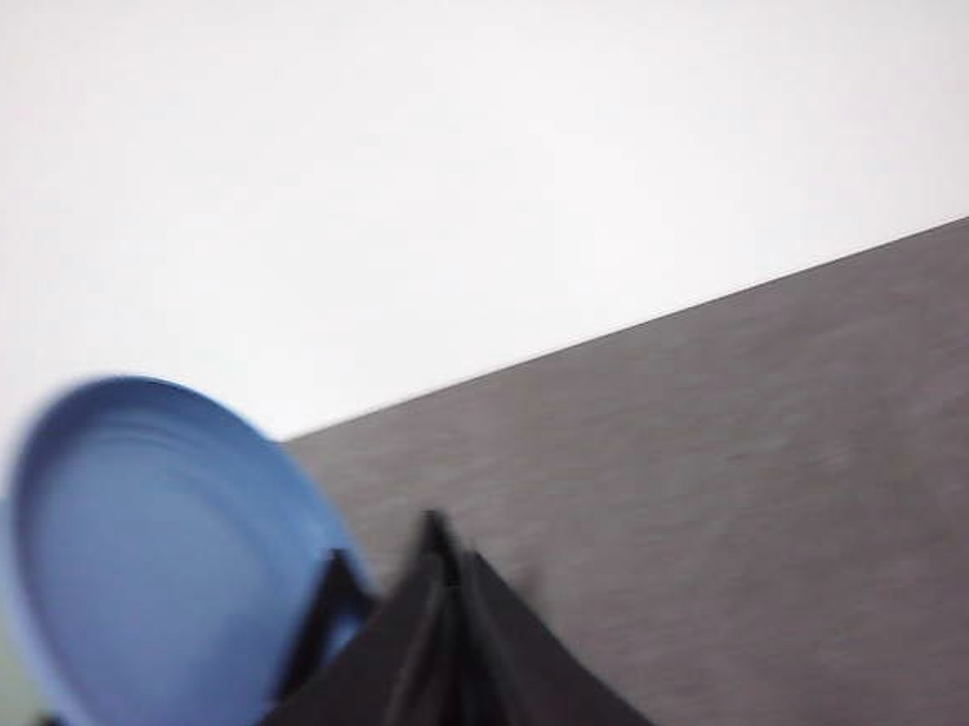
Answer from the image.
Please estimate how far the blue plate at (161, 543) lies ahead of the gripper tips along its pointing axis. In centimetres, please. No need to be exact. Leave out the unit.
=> 19
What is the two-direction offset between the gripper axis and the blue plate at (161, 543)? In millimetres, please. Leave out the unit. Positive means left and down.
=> (+128, +110)
